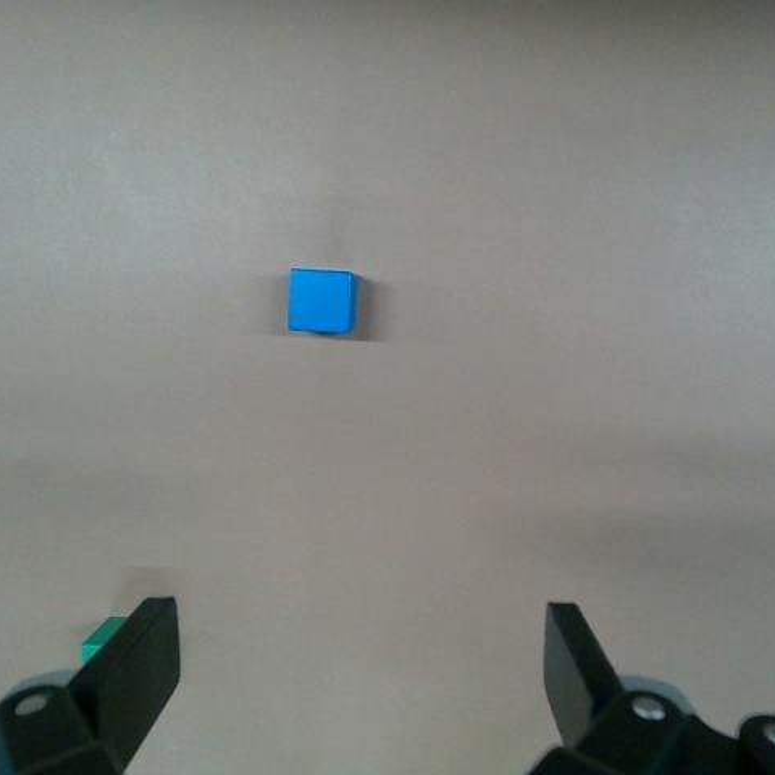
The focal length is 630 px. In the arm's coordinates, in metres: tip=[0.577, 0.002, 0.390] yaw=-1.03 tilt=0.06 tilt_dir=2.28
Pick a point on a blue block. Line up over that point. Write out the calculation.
Blue block: pixel (320, 305)
Spot straight below the gripper: (419, 402)
Error right in the image ≈ -0.074 m
Error up in the image ≈ 0.084 m
Image right, in the arm's axes = (cos(yaw), sin(yaw)) = (cos(-1.03), sin(-1.03)) = (0.515, -0.857)
Image up, in the arm's axes = (-sin(yaw), cos(yaw)) = (0.857, 0.515)
Move = error right × image right + error up × image up = -0.074 × (0.515, -0.857) + 0.084 × (0.857, 0.515) = (0.034, 0.107) m
Target = tip + move = (0.577, 0.002) + (0.034, 0.107) = (0.611, 0.109) m
Distance to move = √(0.034² + 0.107²) = 0.112 m
Already lined up (within 0.02 m)? 0.112 ≥ 0.02, so no
